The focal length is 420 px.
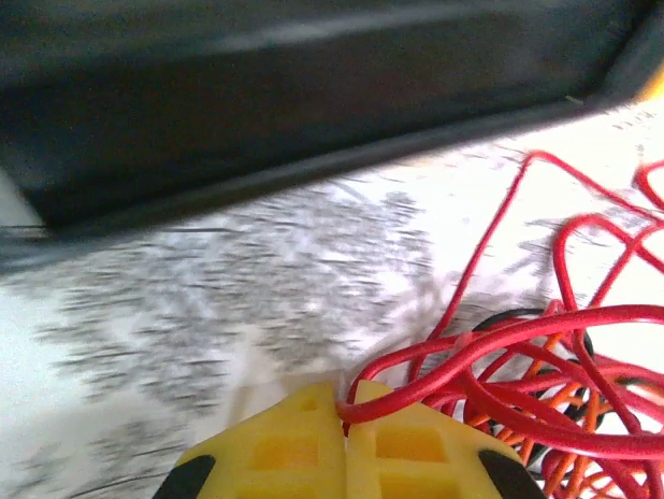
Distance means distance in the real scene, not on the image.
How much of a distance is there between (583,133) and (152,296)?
0.396ft

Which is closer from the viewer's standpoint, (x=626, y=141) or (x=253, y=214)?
(x=253, y=214)

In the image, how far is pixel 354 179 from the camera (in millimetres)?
96

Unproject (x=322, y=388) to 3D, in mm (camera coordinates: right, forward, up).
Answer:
(-2, 89, -30)

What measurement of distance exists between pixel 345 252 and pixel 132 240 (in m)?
0.04

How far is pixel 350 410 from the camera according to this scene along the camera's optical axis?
0.07 metres

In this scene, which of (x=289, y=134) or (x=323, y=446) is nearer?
(x=323, y=446)

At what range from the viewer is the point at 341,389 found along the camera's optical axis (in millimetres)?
96

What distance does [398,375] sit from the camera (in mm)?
102

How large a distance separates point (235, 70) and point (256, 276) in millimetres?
42

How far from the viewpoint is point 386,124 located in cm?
9.7

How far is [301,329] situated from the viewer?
0.09 metres

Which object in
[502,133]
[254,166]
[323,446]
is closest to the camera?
[323,446]

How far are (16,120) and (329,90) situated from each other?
5.8 cm

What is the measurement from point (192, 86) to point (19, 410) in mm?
68

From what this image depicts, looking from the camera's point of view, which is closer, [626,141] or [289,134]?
[289,134]

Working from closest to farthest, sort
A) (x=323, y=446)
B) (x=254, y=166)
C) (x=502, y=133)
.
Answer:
1. (x=323, y=446)
2. (x=254, y=166)
3. (x=502, y=133)

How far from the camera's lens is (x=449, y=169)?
104 mm

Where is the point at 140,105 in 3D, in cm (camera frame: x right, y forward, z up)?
(-3.6, 7.9, 2.7)

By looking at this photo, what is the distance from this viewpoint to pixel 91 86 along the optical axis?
7.6 cm

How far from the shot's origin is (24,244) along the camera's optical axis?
0.07 m

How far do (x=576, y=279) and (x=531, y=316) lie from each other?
0.02 metres

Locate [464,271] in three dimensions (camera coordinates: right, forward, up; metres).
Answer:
(0.034, 0.106, -0.006)
